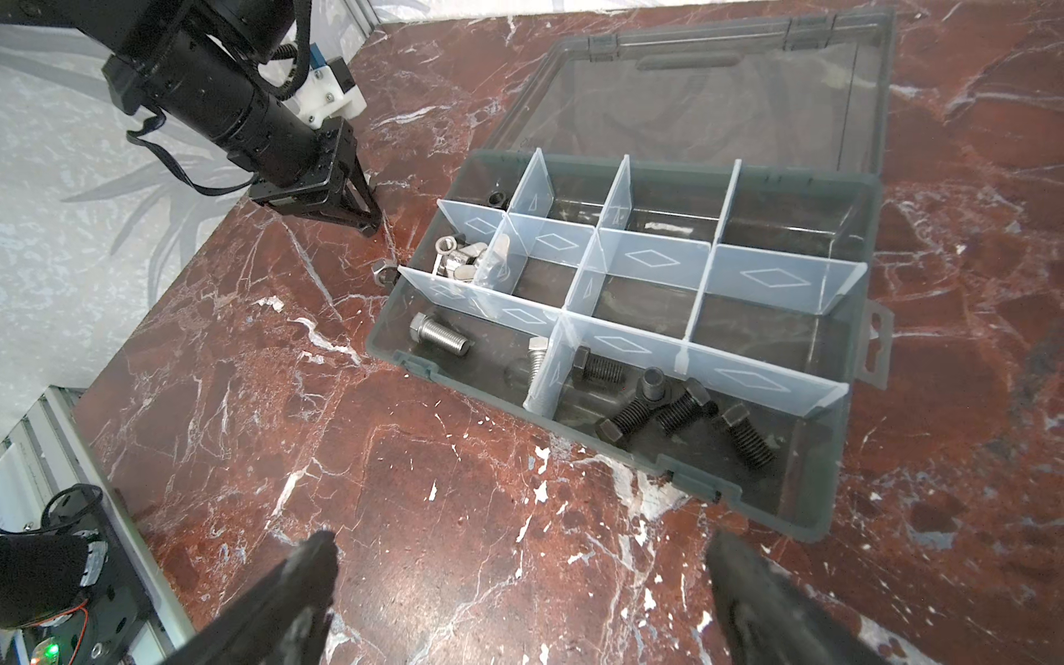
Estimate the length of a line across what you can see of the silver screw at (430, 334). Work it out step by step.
Physical size ≈ 5.4 cm
Edge pixels: (411, 323), (465, 353)
Size in the image = √((465 - 411)² + (353 - 323)²) = 62 px
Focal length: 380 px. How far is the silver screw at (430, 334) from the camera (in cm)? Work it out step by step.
Depth = focal length × physical size / size in the image = 380 × 5.4 / 62 = 33.1 cm
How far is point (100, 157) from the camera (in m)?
0.492
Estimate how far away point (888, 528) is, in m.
0.192
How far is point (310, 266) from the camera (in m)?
0.436
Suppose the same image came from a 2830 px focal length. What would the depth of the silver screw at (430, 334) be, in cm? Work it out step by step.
Depth = focal length × physical size / size in the image = 2830 × 5.4 / 62 = 246.5 cm
